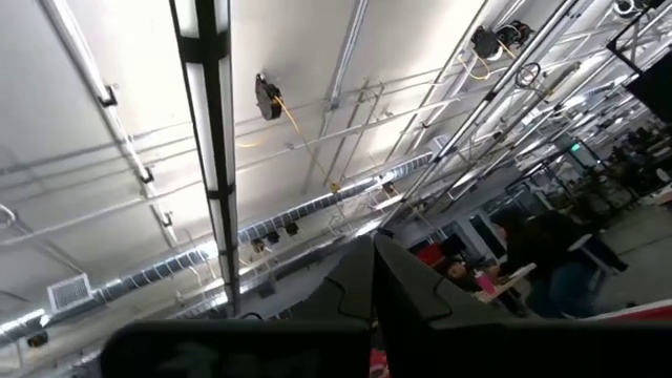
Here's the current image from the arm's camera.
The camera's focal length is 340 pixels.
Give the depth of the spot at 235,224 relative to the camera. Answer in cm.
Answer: 277.0 centimeters
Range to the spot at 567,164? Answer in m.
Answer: 4.960 meters
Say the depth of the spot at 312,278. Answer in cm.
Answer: 491.5 centimeters
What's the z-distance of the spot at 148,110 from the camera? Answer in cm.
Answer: 231.6 centimeters
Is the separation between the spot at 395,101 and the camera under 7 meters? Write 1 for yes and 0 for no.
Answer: 1
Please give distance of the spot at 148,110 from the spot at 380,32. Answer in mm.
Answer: 1850 millimeters
